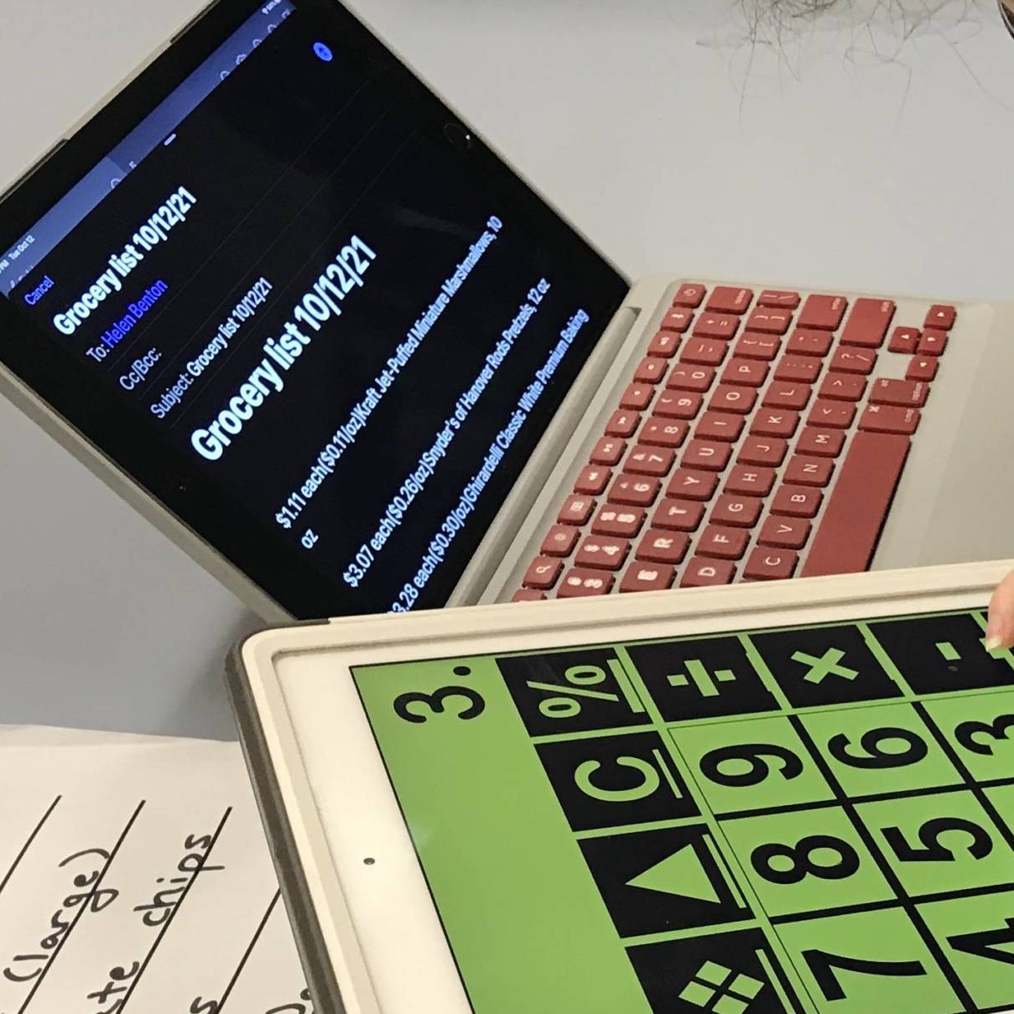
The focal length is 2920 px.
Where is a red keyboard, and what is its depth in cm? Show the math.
Pixel: (749, 444)
Edge pixels: (517, 598), (955, 310)
Size in pixels = sqrt((955 - 517)^2 + (598 - 310)^2) = 524 px
Actual size ≈ 13.5 cm
Distance = focal length * actual size / size in pixels = 2920 * 13.5 / 524 = 75.2 cm
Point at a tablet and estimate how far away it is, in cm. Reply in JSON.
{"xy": [792, 875], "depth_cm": 54.7}
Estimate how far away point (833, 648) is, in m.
0.61
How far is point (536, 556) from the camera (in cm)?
71.5
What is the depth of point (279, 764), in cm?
55.3
